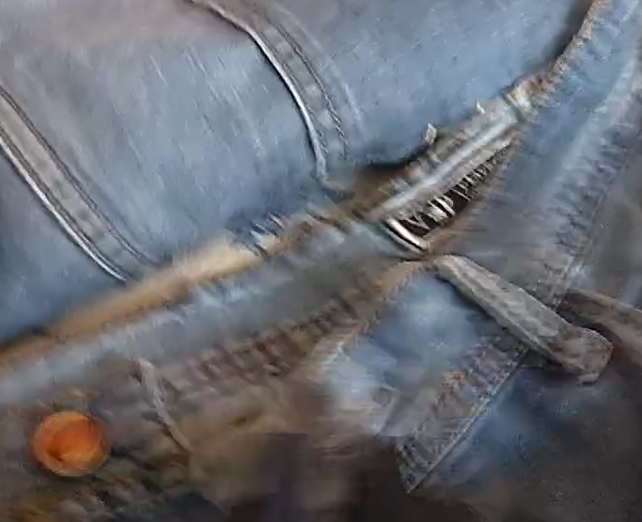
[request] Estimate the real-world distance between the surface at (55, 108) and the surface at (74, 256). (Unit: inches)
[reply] 1.6
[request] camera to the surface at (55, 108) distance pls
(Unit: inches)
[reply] 5.6
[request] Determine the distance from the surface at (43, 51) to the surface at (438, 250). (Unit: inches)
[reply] 5.1
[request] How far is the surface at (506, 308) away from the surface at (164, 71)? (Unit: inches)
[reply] 4.2
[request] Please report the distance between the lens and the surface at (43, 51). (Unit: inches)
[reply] 5.9
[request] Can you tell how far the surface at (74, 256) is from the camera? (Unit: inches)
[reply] 5.7
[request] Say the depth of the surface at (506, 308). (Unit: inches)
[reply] 5.2
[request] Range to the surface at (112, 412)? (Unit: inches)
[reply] 5.0
